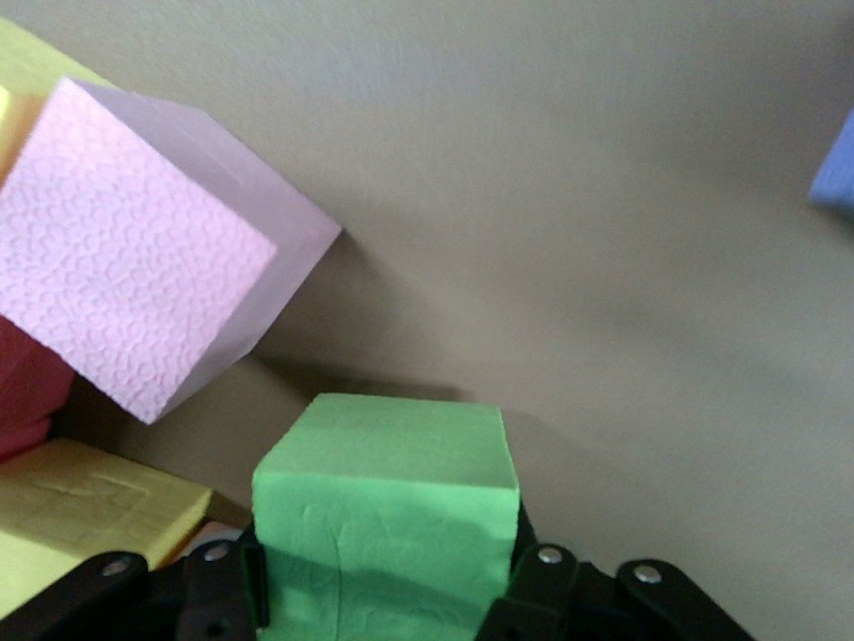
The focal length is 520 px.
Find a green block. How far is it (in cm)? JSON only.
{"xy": [387, 514], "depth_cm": 11.4}
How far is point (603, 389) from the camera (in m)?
0.18
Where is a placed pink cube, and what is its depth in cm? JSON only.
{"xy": [139, 262], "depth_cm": 12.4}
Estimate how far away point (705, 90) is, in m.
0.16
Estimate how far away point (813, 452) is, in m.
0.19
